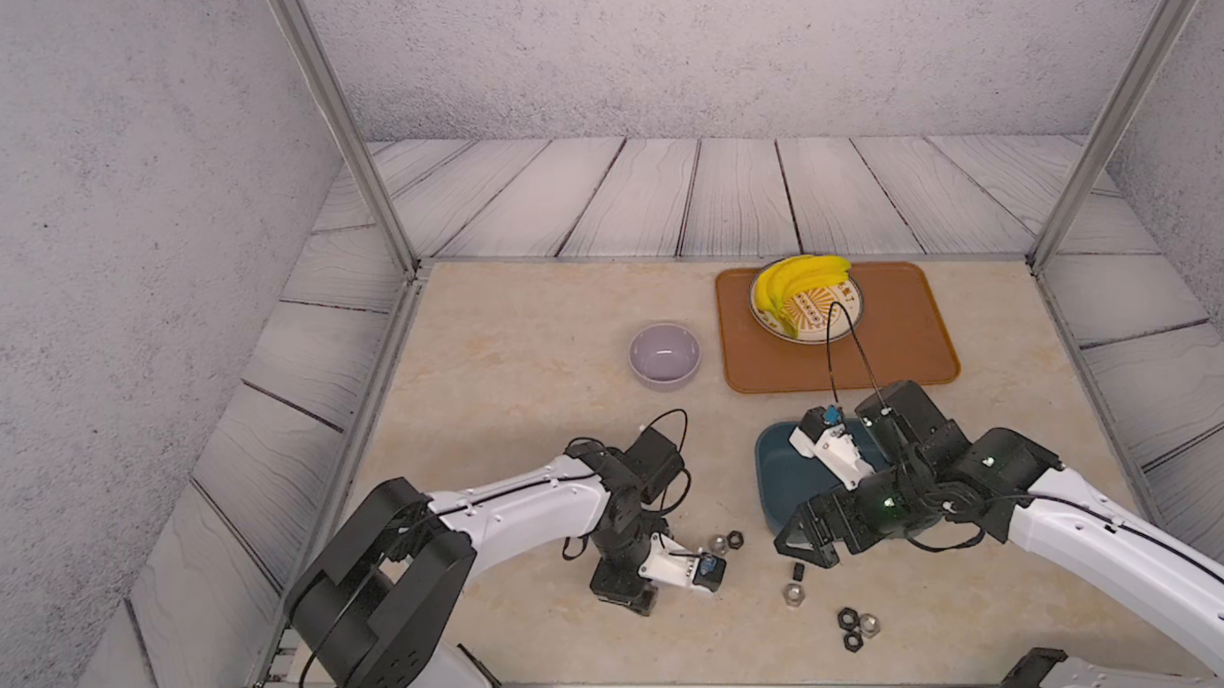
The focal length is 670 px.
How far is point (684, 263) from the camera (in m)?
1.260
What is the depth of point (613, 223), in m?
1.207
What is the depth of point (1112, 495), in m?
0.940
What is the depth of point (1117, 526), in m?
0.490
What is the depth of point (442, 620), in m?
0.464
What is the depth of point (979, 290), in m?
1.193
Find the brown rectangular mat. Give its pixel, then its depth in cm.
(904, 323), 112.2 cm
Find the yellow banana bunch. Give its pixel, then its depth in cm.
(777, 281), 111.7 cm
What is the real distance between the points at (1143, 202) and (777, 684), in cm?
85.5
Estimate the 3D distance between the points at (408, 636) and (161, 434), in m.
0.446
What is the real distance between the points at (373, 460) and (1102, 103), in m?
1.223
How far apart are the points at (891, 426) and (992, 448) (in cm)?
8.9
